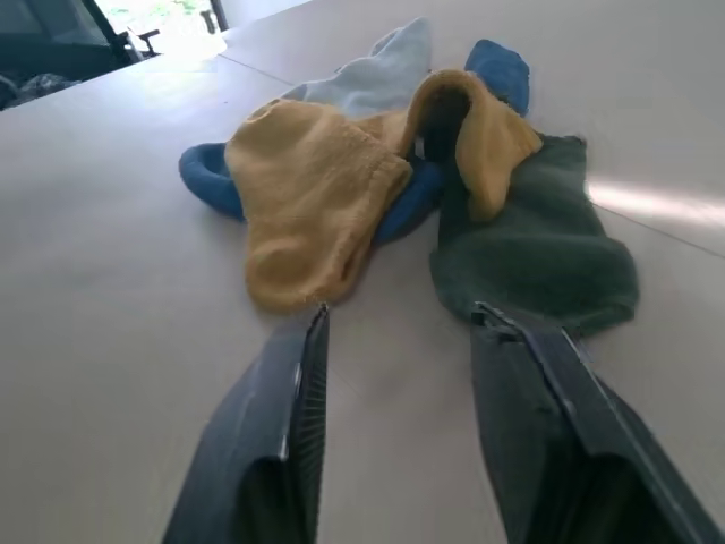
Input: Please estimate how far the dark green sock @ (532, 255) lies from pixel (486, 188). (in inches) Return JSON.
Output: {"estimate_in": 1.5}
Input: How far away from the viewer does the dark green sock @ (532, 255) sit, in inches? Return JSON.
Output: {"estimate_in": 7.0}
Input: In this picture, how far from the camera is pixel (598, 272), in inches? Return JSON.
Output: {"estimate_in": 6.6}
